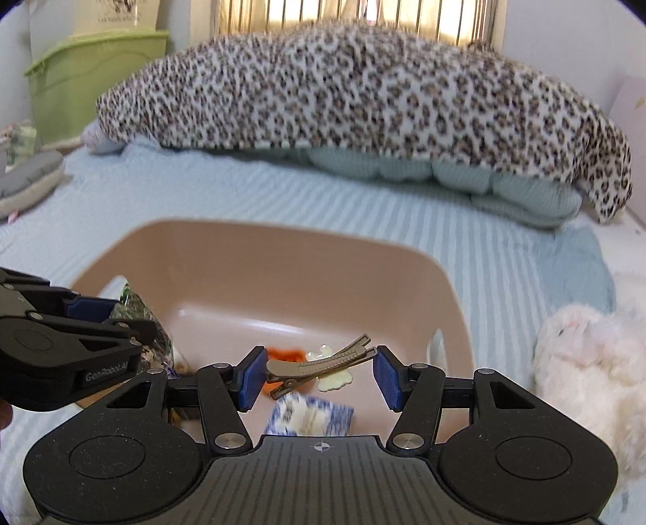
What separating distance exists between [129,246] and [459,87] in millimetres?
596

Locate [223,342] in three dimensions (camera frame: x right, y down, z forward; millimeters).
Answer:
(-100, 60, 294)

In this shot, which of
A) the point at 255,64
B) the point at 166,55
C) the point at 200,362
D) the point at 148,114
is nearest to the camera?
the point at 200,362

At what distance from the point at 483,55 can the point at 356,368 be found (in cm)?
67.4

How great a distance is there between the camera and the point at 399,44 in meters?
0.482

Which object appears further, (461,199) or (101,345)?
(461,199)

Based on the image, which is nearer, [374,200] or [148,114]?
[374,200]

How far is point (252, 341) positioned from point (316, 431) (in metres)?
0.121

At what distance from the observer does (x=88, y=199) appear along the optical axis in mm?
503

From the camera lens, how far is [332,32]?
515mm

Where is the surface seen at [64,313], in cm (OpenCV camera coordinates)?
(-15.8, 1.9, 13.5)

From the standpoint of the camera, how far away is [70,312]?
13.8cm

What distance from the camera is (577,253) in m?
0.435

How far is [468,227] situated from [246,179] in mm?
453

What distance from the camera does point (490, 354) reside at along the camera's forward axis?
0.294 meters

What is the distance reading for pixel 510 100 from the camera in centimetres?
41.7

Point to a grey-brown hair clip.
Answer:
(319,363)

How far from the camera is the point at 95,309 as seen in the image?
0.160 metres
